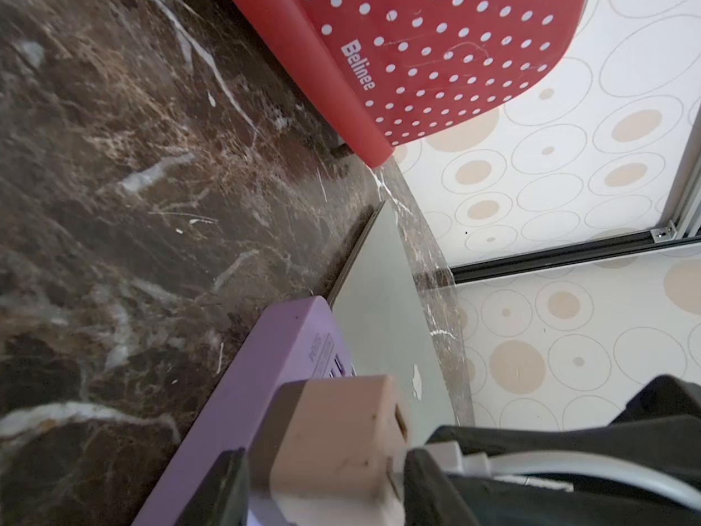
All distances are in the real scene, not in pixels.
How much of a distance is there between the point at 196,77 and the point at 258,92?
0.056 m

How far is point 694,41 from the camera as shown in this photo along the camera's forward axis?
18.69 inches

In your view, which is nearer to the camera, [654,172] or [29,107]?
[29,107]

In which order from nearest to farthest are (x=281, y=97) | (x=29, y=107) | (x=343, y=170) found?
1. (x=29, y=107)
2. (x=281, y=97)
3. (x=343, y=170)

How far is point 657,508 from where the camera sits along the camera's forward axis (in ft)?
0.304

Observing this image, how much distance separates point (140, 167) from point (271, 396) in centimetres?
9.5

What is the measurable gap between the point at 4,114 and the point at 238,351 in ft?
0.373

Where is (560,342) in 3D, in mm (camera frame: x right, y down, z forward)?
(433, 154, 822)

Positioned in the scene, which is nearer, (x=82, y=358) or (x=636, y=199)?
(x=82, y=358)

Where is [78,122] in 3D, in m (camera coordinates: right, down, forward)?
(-0.091, -0.044, 0.118)

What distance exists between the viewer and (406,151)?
609mm

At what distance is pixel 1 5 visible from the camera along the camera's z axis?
10.1cm

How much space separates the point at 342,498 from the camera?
0.324 feet

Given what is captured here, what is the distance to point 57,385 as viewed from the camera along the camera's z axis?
9.9cm

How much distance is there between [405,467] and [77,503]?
90 mm

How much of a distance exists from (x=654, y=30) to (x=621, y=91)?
79 millimetres

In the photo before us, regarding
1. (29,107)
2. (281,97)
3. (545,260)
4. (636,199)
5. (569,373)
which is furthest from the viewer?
(545,260)

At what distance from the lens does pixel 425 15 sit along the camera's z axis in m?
0.219

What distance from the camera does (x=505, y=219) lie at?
774mm

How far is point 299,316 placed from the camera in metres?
0.175

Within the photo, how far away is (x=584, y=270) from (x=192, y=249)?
90.1cm

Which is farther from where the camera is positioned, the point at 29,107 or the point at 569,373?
the point at 569,373

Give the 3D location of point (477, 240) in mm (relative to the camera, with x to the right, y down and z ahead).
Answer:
(272, -46, 839)
